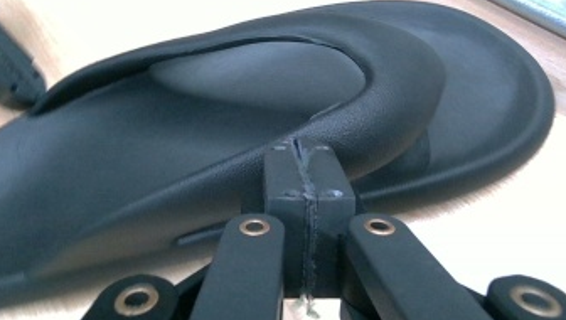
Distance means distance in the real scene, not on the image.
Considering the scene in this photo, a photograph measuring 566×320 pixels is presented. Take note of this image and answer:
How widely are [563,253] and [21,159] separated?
0.236 metres

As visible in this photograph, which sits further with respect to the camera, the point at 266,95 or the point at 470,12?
the point at 470,12

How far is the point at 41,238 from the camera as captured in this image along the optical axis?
0.155 metres

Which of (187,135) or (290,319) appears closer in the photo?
(290,319)

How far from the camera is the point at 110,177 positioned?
161mm

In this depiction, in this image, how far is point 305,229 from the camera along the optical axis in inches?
3.22

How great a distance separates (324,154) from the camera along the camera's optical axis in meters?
0.100

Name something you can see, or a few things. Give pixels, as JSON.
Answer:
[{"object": "strap", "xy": [396, 73]}]

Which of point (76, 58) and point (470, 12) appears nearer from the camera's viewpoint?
point (470, 12)

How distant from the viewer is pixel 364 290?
7.0cm

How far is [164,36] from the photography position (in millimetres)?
221

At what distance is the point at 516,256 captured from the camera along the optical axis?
0.466 ft

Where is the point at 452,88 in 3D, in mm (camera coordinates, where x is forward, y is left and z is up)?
(169, -77, 33)

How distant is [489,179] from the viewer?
0.488 ft

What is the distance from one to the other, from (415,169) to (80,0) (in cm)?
25.1

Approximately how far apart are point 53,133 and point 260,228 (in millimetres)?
148

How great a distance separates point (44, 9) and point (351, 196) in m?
0.279

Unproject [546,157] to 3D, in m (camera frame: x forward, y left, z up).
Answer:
(0.158, -0.110, 0.001)
